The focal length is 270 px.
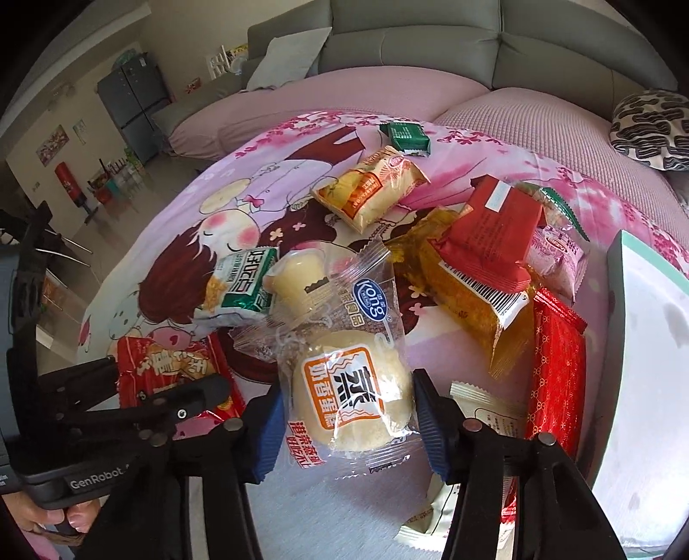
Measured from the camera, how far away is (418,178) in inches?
8.38

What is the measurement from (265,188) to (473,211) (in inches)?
8.66

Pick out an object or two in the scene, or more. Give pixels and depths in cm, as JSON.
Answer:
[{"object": "cake pack", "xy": [349, 388], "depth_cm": 9.5}]

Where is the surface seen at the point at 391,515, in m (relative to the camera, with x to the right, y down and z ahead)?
(0.022, 0.110, 0.105)

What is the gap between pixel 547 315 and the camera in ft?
0.370

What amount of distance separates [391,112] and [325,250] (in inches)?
15.30

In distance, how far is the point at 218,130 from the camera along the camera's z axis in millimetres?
753

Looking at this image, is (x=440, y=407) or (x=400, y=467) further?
(x=400, y=467)

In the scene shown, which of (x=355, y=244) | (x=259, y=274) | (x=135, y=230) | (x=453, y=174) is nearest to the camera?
(x=259, y=274)

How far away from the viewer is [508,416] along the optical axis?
0.114 m

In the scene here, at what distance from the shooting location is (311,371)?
97 mm

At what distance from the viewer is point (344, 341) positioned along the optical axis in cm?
9.8

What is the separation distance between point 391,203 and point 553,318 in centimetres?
15.3

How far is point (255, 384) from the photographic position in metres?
0.159

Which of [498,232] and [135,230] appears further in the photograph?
[135,230]

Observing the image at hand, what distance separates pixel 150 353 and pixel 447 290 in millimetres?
178

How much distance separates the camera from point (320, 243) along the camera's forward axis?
215 millimetres

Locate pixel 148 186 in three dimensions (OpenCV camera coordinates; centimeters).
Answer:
(-246.1, -144.4, 230.9)
